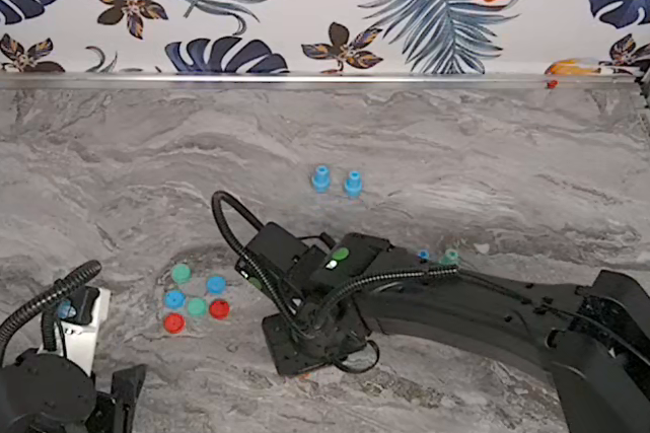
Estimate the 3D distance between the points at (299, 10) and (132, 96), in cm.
30.2
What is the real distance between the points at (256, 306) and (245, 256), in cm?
28.3
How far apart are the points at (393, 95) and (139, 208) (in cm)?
45.1
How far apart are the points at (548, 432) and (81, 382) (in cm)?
61.2
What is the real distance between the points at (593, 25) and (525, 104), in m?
0.160
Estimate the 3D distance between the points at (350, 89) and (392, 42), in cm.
10.5
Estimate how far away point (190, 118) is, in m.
1.196
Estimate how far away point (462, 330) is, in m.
0.564
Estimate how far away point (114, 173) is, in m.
1.126
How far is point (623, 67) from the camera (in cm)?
128.3
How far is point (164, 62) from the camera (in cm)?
127.4
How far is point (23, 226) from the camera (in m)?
1.072
